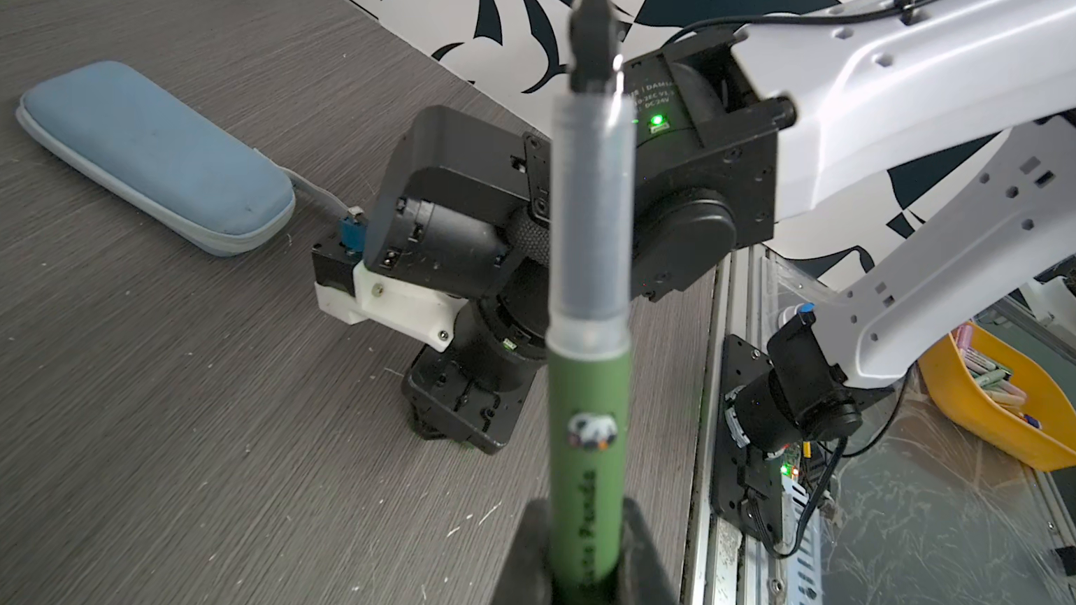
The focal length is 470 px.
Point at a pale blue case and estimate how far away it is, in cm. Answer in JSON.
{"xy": [101, 115], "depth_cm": 32.6}
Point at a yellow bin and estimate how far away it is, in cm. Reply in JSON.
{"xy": [1052, 447], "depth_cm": 63.2}
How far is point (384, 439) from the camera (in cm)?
32.4
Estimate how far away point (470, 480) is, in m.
0.334
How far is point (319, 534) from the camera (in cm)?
27.8
